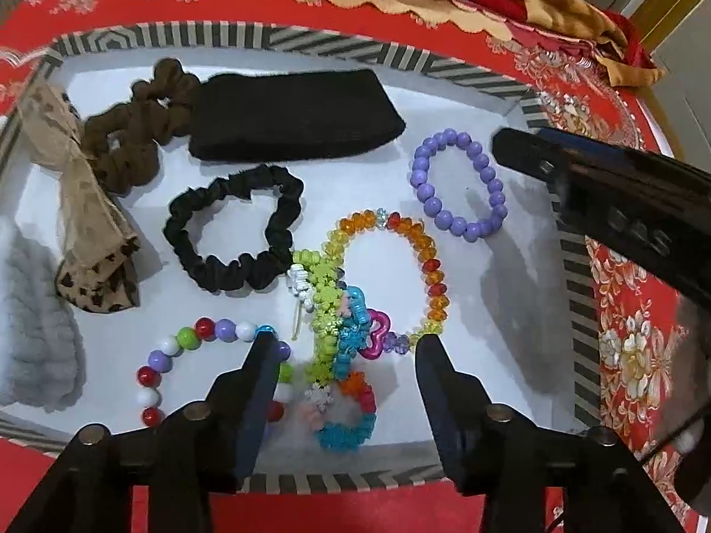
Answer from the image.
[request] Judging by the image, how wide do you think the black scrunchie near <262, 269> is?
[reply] 61 millimeters.
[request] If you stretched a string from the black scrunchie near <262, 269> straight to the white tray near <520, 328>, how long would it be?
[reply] 145 millimeters.
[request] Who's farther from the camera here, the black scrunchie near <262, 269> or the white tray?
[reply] The white tray.
